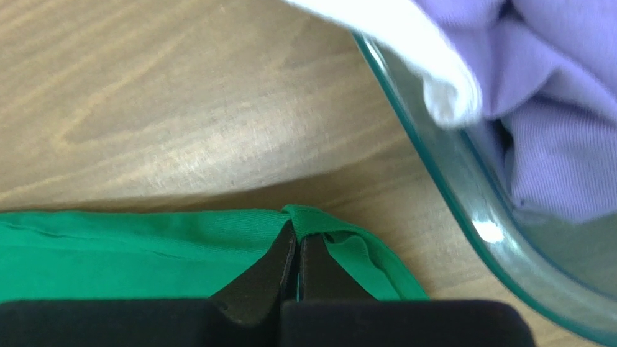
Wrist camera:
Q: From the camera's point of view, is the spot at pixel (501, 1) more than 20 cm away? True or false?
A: False.
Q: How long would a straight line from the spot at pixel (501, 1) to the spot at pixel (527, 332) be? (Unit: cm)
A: 9.0
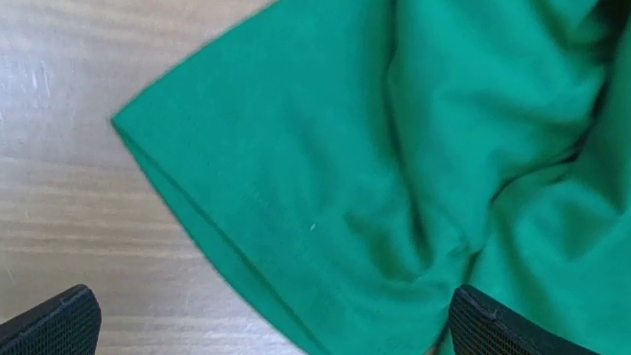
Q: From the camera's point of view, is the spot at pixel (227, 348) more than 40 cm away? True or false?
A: False.
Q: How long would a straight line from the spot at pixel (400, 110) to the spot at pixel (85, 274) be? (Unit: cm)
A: 13.8
